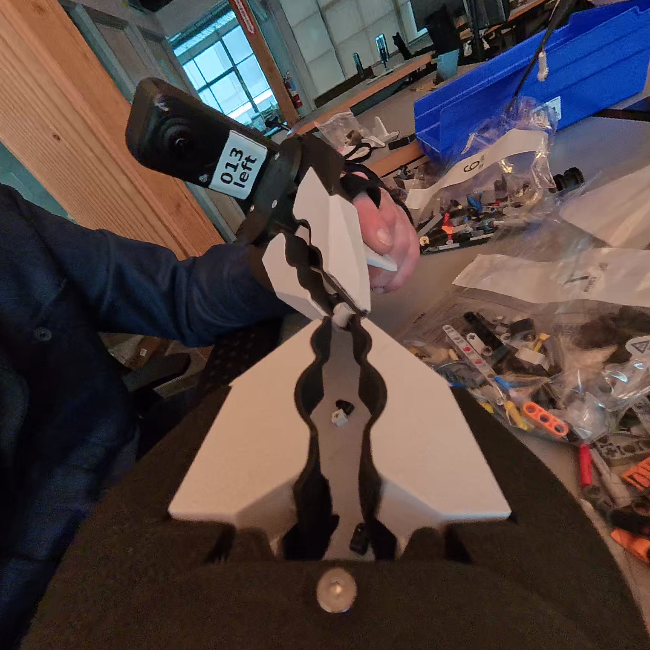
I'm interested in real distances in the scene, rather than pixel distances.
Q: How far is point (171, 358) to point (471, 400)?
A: A straight line from point (171, 358) to point (471, 400) would be 77.0 cm long.
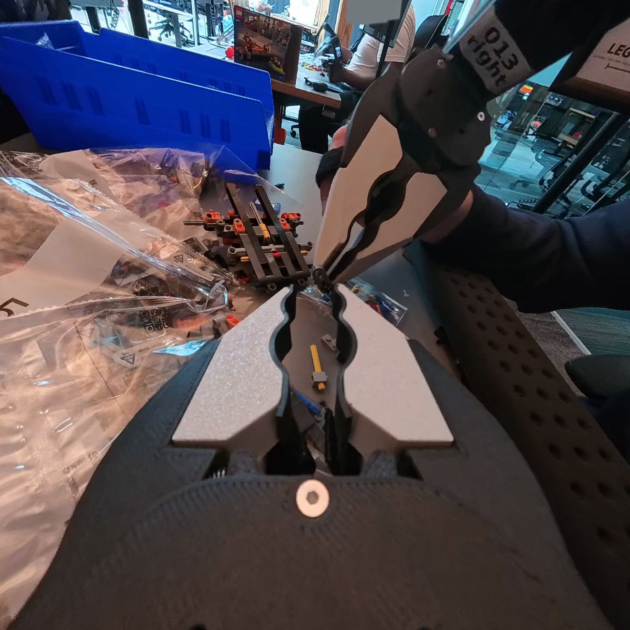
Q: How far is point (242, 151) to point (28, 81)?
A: A straight line from point (242, 151) to point (28, 81) would be 22.0 cm long.
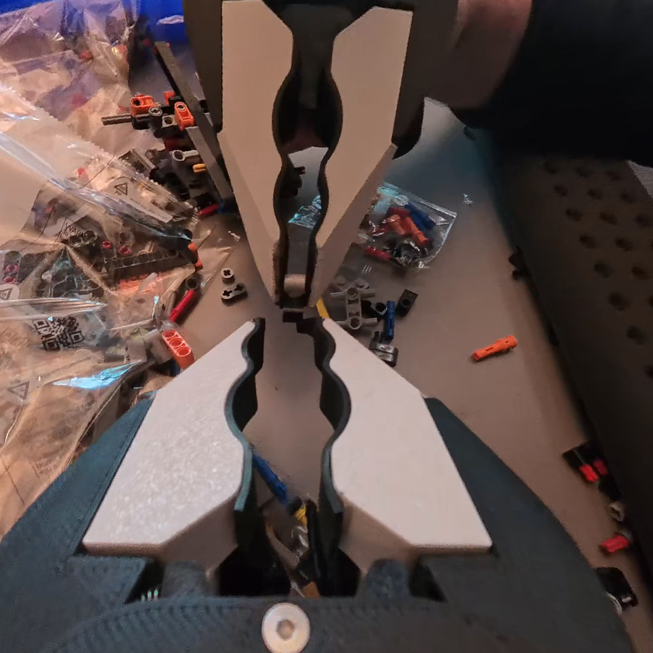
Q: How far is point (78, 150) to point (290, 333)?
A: A straight line from point (78, 150) to point (290, 333) would be 16.2 cm long.
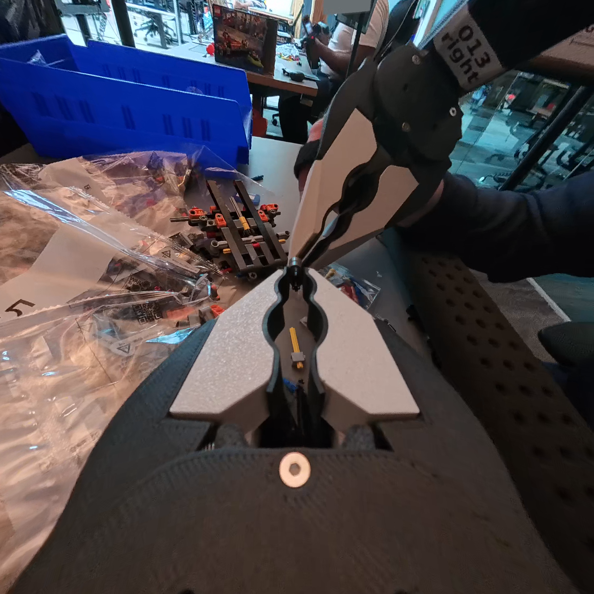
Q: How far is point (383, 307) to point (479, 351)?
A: A straight line from point (383, 307) to point (479, 351) would be 9.0 cm long.
